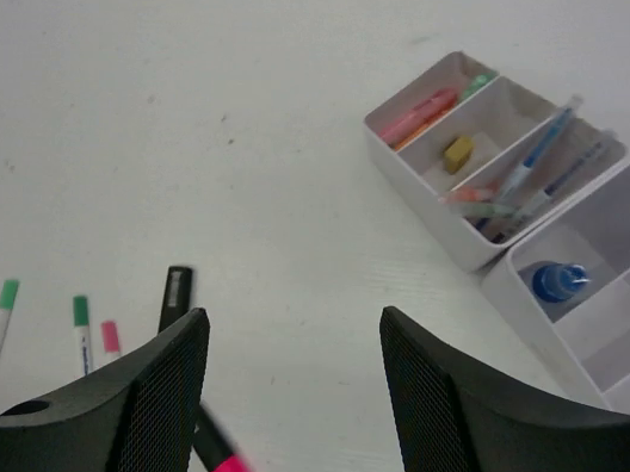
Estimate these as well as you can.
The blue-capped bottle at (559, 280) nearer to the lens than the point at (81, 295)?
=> Yes
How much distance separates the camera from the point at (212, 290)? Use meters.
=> 0.439 m
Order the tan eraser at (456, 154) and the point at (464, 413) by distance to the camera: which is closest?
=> The point at (464, 413)
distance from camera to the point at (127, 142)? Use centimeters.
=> 49.1 cm
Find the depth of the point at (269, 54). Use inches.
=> 18.9 in
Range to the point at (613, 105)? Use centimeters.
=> 40.4 cm
